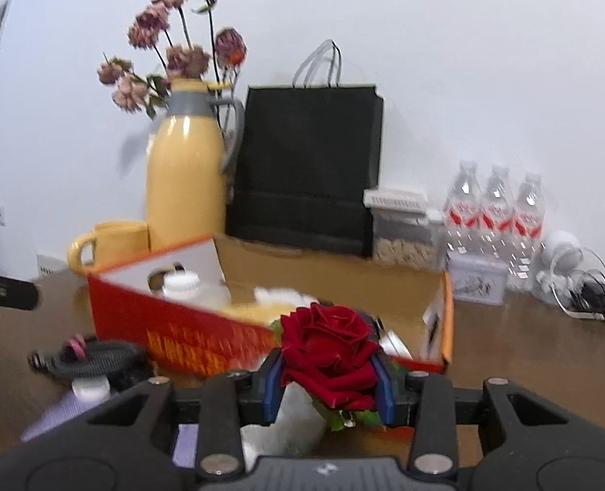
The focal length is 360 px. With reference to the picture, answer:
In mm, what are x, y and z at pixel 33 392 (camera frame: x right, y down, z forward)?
(-229, 116, 224)

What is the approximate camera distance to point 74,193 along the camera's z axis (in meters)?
1.011

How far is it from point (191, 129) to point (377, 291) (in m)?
0.377

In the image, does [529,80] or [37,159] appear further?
[37,159]

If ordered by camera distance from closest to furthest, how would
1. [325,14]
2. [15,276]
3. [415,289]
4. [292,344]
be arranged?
1. [292,344]
2. [415,289]
3. [325,14]
4. [15,276]

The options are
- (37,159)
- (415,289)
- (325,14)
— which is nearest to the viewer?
(415,289)

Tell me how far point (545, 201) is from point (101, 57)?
1.238m

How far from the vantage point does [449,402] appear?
7.5 centimetres

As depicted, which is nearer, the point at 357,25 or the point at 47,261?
the point at 357,25

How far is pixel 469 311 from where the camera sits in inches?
19.14

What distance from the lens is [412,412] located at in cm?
9.0

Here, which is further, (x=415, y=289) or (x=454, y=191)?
(x=454, y=191)

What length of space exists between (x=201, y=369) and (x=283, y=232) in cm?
39.7

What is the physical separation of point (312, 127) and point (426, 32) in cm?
31.4

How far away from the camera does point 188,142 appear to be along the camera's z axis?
0.536 m

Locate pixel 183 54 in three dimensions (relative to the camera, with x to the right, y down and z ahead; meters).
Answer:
(-0.212, -0.334, 0.550)

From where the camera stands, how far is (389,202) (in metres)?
0.534

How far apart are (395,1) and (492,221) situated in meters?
0.487

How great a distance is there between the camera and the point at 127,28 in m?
0.843

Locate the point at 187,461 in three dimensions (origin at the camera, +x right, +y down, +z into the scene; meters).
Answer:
(-0.070, 0.125, 0.179)

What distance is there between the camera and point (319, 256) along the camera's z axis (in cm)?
46.3

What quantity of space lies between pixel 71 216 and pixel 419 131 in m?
1.070

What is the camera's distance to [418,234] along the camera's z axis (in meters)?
0.555
